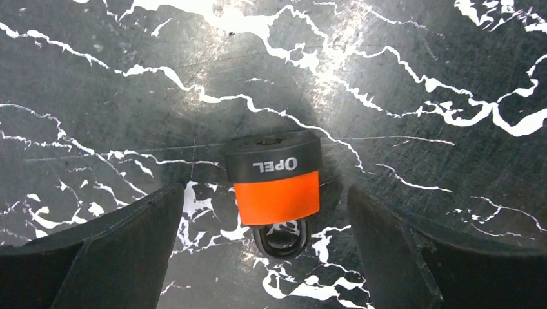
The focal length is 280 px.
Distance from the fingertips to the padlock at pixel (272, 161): 2.8 cm.
